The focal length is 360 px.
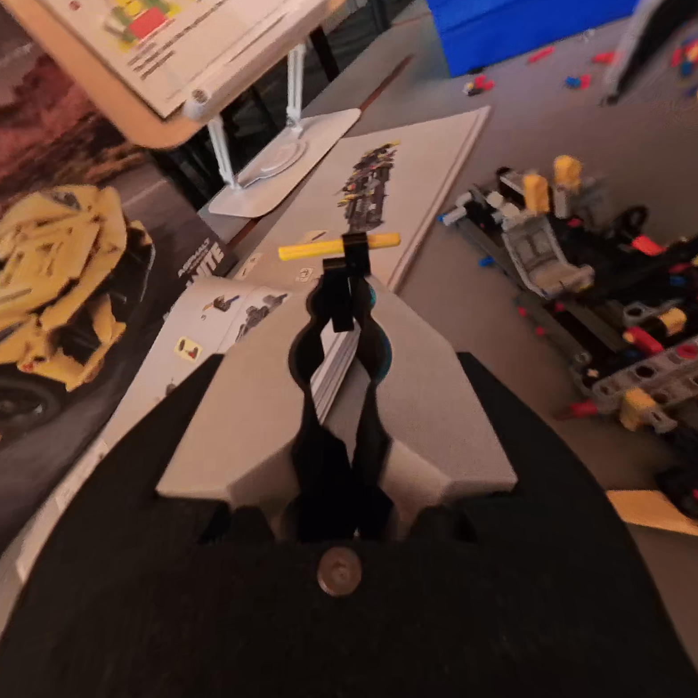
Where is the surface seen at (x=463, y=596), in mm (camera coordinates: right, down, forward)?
(15, 32, 50)

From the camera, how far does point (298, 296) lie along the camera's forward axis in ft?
0.394

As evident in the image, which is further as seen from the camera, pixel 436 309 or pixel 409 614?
pixel 436 309

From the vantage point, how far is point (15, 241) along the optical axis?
0.252 m

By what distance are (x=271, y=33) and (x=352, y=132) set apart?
14.7 cm

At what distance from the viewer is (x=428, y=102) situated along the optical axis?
40.3cm

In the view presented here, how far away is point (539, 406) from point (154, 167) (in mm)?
352

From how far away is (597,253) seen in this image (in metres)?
0.166

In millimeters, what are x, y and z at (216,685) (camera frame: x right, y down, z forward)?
(-15, 37, 43)

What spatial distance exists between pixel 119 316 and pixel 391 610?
343 millimetres

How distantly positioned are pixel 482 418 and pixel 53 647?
0.251ft

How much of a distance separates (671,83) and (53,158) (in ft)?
1.516

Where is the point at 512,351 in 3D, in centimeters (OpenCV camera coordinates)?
(8.9, 0.0, 19.7)

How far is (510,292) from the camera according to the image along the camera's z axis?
216 mm

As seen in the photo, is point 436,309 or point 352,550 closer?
point 352,550

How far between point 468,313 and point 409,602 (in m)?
0.194

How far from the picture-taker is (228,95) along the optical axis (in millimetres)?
335

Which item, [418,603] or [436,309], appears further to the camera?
[436,309]

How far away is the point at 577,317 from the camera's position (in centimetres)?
17.9

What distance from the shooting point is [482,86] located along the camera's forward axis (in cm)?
36.6

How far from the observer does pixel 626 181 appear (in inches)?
8.76
